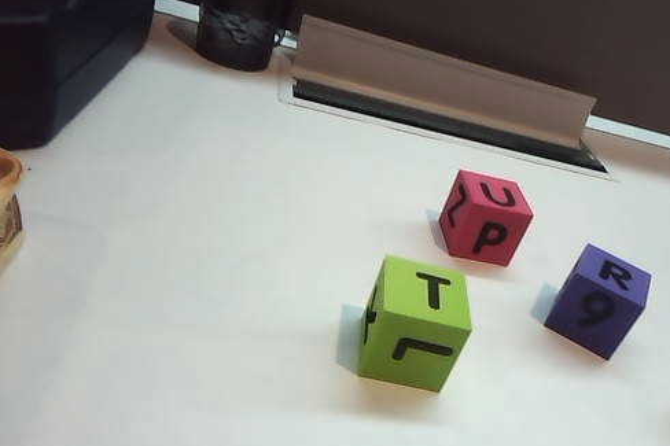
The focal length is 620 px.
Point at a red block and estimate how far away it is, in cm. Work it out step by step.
Pixel: (488, 213)
Edges: (443, 209), (526, 228)
Size in the image = √((526 − 443)² + (228 − 209)²) = 85 px
Real size ≈ 6.9 cm
Depth = focal length × real size ÷ size in the image = 620 × 6.9 ÷ 85 = 50.3 cm
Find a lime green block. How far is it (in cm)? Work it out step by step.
Pixel: (418, 316)
Edges: (402, 384), (430, 265)
Size in the image = √((430 − 402)² + (384 − 265)²) = 122 px
Real size ≈ 7.0 cm
Depth = focal length × real size ÷ size in the image = 620 × 7.0 ÷ 122 = 35.6 cm
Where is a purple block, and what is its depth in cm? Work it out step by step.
Pixel: (603, 295)
Edges: (578, 342), (623, 260)
Size in the image = √((623 − 578)² + (342 − 260)²) = 94 px
Real size ≈ 6.8 cm
Depth = focal length × real size ÷ size in the image = 620 × 6.8 ÷ 94 = 44.9 cm
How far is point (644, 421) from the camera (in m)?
0.396
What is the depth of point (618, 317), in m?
0.421
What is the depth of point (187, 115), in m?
0.520
